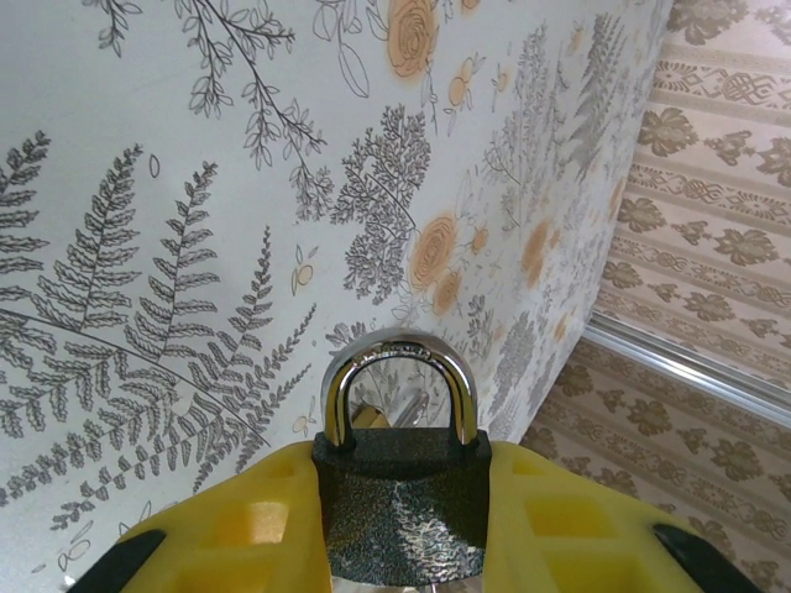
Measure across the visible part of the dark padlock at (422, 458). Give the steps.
True size ≈ 3.1 cm
Opposite edges: (313, 458), (490, 458)
Size in pixels = 490 − 313 = 177 px
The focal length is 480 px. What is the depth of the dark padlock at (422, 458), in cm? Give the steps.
Distance = focal length × true size / size in pixels = 480 × 3.1 / 177 = 8.4 cm
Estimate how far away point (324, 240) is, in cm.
17.0
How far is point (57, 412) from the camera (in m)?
0.114
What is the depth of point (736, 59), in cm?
47.4
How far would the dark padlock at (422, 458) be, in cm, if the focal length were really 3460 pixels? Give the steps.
Distance = focal length × true size / size in pixels = 3460 × 3.1 / 177 = 60.6 cm
